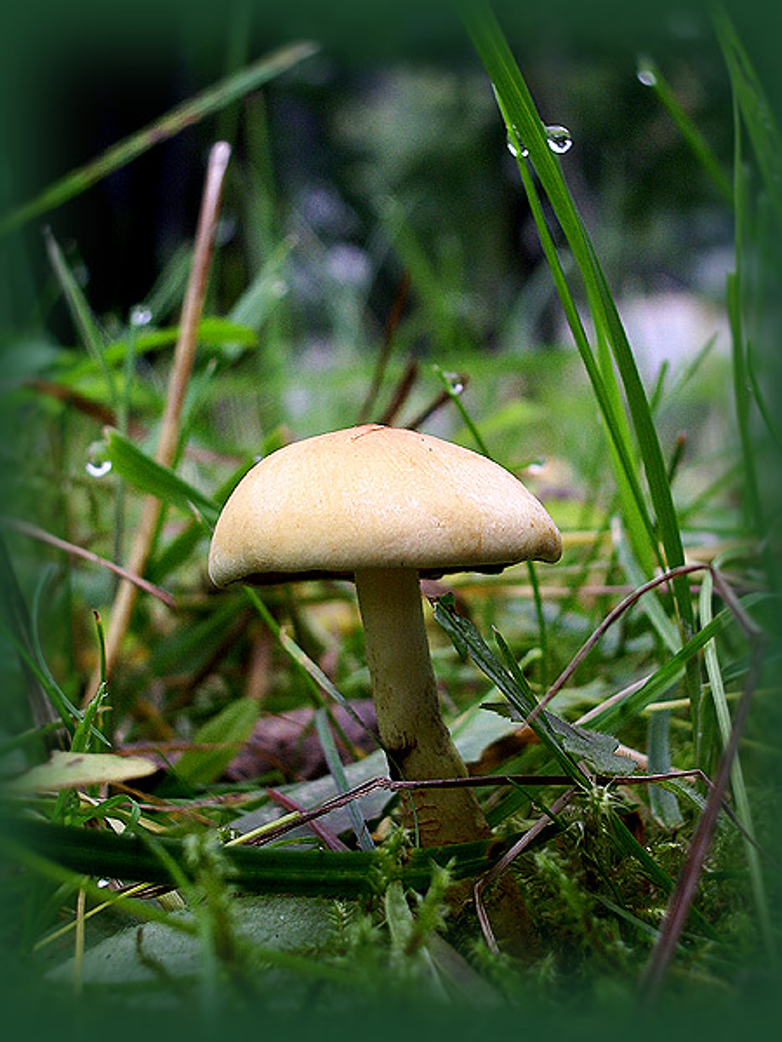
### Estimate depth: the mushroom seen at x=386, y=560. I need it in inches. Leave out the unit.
4.8

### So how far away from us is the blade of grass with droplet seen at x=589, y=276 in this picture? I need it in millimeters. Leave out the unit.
137

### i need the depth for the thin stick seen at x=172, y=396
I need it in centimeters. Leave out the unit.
19.9

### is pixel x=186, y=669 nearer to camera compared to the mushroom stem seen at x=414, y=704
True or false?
False

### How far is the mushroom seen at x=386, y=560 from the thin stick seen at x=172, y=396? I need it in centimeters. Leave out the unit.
9.0

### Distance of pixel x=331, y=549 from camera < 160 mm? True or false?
True

